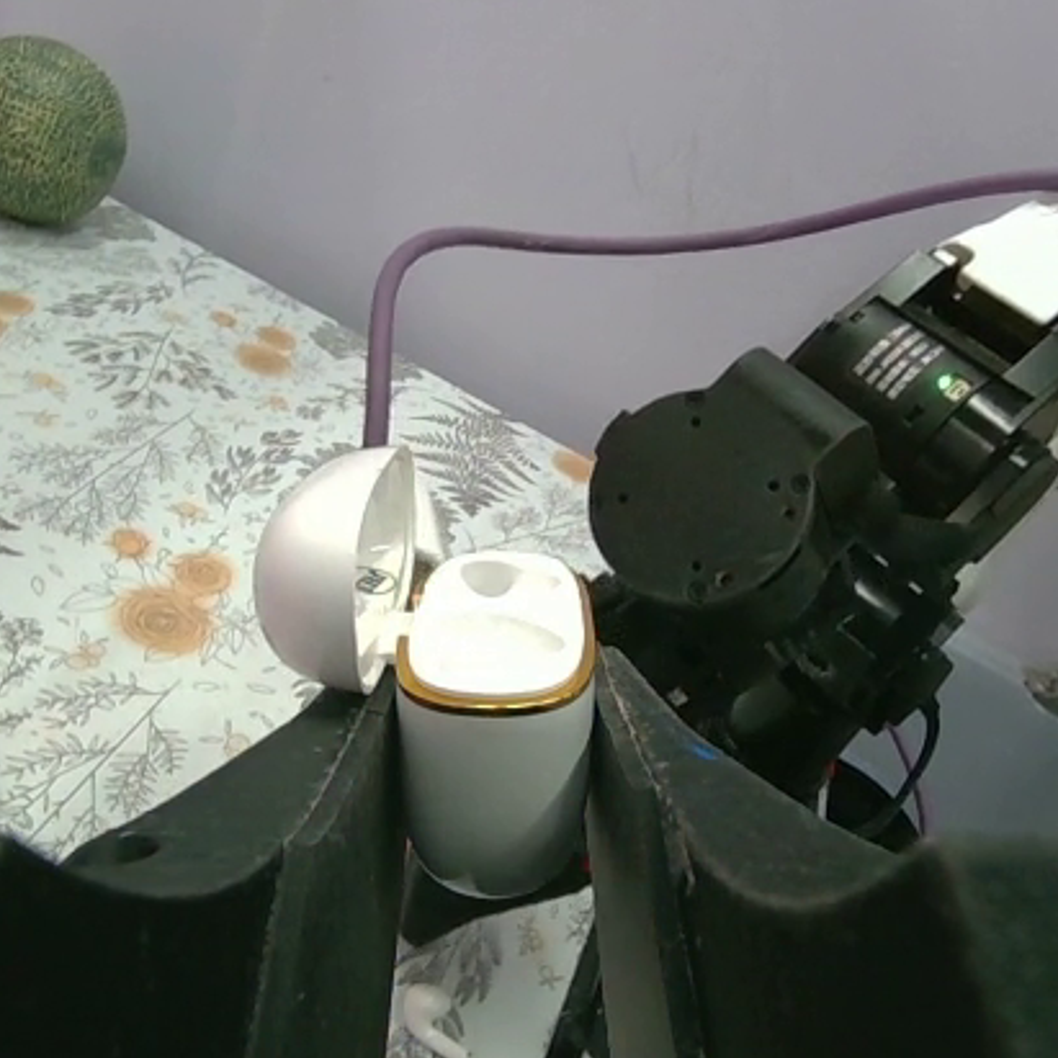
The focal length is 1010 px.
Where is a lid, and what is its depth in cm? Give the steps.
Position in the image: (335, 547)
Edge pixels: (329, 686), (339, 460)
Span in the image = sqrt((339 - 329)^2 + (686 - 460)^2) = 226 px
True span: about 2.5 cm
Distance from the camera = focal length * true span / span in the image = 1010 * 2.5 / 226 = 11.2 cm
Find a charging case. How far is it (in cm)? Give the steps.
Position in the image: (485, 647)
Edge pixels: (324, 466), (578, 831)
Span in the image = sqrt((578 - 324)^2 + (831 - 466)^2) = 445 px
True span: about 5.0 cm
Distance from the camera = focal length * true span / span in the image = 1010 * 5.0 / 445 = 11.3 cm
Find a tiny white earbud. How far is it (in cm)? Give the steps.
Position in the image: (428, 1002)
Edge pixels: (418, 983), (441, 1057)
Span in the image = sqrt((441 - 418)^2 + (1057 - 983)^2) = 77 px
True span: about 2.6 cm
Distance from the camera = focal length * true span / span in the image = 1010 * 2.6 / 77 = 34.1 cm
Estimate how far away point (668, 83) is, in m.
0.686
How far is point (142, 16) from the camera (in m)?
0.787
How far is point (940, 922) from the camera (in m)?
0.032
